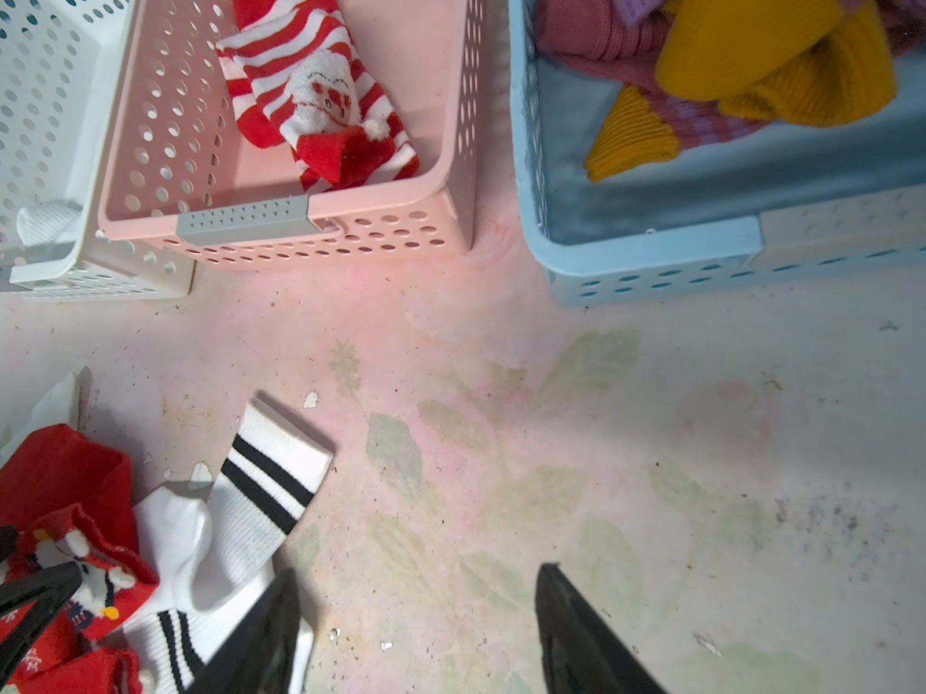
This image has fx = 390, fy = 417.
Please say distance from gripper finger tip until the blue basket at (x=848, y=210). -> approx. 15.3 cm
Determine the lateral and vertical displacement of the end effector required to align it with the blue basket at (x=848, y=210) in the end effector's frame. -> right by 12.2 cm / up by 7.4 cm
